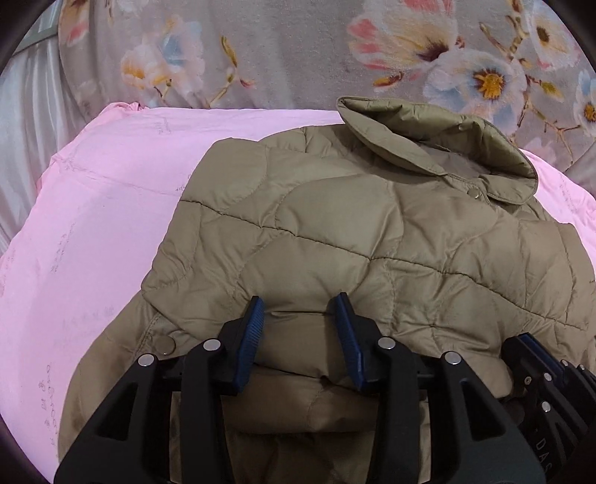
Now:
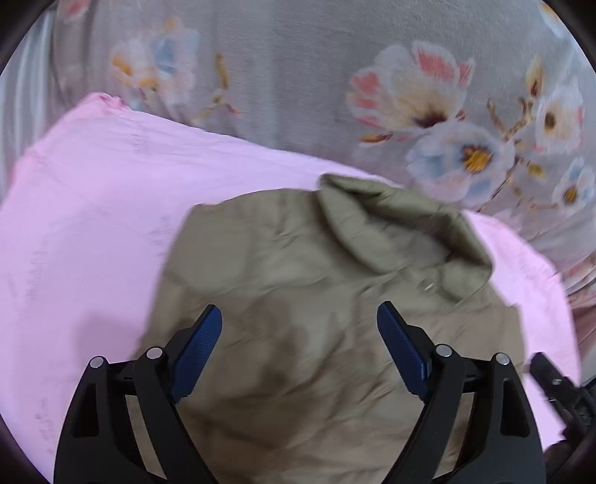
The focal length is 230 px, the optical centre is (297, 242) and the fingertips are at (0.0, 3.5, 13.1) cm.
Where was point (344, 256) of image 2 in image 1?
[378, 167]
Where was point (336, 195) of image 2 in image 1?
[356, 114]
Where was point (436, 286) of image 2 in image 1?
[485, 194]
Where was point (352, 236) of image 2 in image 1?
[380, 140]
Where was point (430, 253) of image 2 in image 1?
[470, 169]
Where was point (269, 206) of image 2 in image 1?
[293, 139]
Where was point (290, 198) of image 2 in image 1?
[313, 130]
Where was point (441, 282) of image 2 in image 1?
[488, 190]
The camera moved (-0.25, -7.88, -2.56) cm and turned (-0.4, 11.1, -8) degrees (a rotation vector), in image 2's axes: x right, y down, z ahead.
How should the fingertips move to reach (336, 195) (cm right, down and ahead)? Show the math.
In image 1: (356, 114)
Lens distortion: too large to triangulate
Depth by eye ≈ 23.9 cm
Right of the camera = (x - centre x) · depth / focal length = (336 - 297) · 23.9 / 230 = 4.1 cm
Down from the camera = (y - centre y) · depth / focal length = (195 - 242) · 23.9 / 230 = -4.9 cm
Offset = (right, down, depth) - fingertips = (4.1, -4.9, 23.9) - (0.0, 3.5, 13.1) = (4.1, -8.4, 10.8) cm
Would closing now pinch that exact spot? no
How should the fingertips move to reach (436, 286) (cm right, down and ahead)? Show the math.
In image 1: (485, 194)
Lens distortion: too large to triangulate
Depth by eye ≈ 23.7 cm
Right of the camera ≈ 16.7 cm
Down from the camera ≈ 5.2 cm
Offset = (right, down, depth) - fingertips = (16.7, 5.2, 23.7) - (0.0, 3.5, 13.1) = (16.7, 1.7, 10.6) cm
Would closing now pinch that exact spot? no
